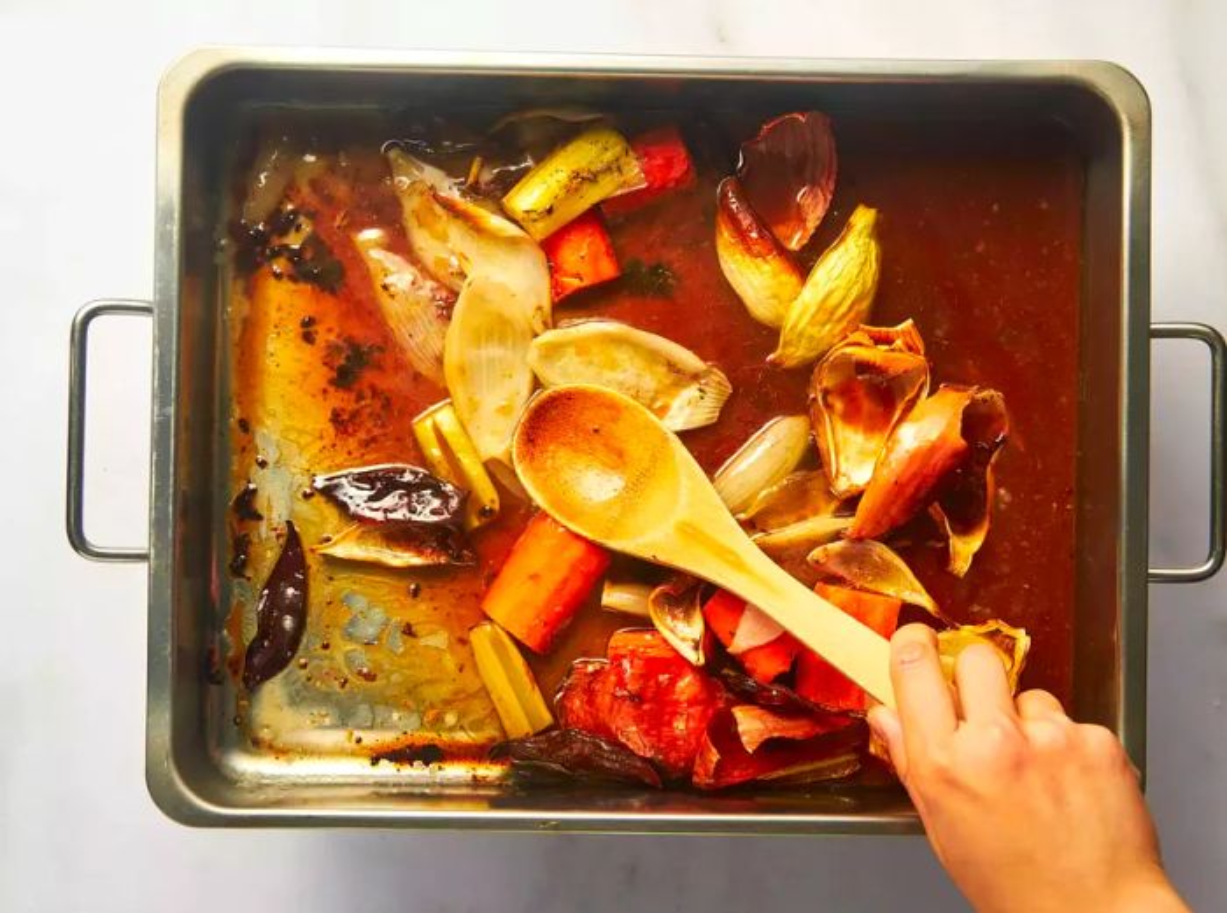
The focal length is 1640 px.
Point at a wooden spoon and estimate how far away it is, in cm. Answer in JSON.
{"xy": [670, 516], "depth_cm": 65.7}
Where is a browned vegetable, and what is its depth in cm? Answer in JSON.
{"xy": [577, 757], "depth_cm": 66.3}
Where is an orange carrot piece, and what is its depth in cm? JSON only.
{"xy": [544, 582], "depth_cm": 67.0}
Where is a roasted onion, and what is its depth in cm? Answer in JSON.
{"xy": [865, 398], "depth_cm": 67.0}
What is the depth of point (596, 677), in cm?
67.5
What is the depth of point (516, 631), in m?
0.673
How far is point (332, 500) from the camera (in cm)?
67.9
